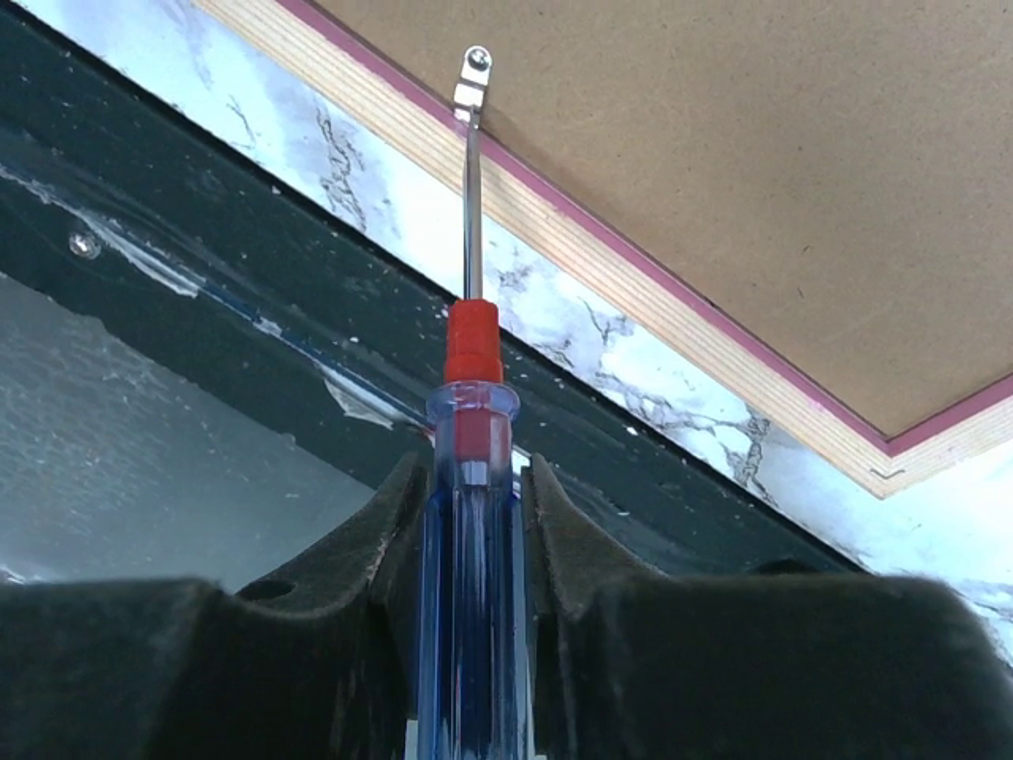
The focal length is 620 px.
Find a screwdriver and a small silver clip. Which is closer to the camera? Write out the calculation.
Screwdriver: pixel (472, 600), depth ≈ 11.0 cm
Small silver clip: pixel (469, 94), depth ≈ 16.8 cm
Depths: 11.0 < 16.8
Answer: screwdriver
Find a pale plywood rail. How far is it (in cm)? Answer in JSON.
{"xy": [318, 54], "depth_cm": 16.6}
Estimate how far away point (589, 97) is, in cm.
16.3
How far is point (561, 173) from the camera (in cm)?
17.8
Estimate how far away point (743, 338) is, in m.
0.197
